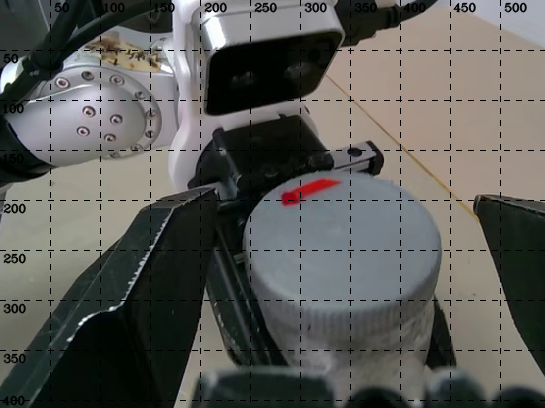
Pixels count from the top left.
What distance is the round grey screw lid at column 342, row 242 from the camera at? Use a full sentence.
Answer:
Measured from the camera, the round grey screw lid at column 342, row 242 is 9.8 cm away.
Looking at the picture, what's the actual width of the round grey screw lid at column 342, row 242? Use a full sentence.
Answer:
The round grey screw lid at column 342, row 242 measures 4.6 cm across.
